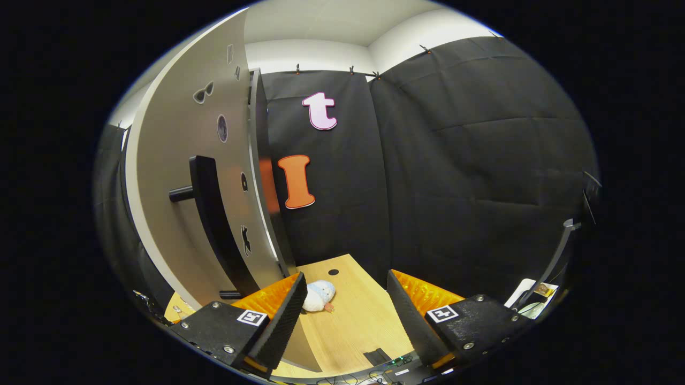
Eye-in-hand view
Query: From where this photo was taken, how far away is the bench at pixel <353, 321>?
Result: About 458 millimeters
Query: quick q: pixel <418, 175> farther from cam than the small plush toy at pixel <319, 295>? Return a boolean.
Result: True
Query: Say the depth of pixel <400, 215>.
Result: About 1036 millimeters
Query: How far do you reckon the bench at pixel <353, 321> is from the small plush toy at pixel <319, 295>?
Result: About 170 millimeters
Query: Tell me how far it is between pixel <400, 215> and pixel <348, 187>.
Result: About 384 millimeters
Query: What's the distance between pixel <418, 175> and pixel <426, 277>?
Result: About 694 millimeters
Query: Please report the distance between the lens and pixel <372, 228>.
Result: About 1104 millimeters
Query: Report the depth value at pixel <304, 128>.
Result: About 898 millimeters
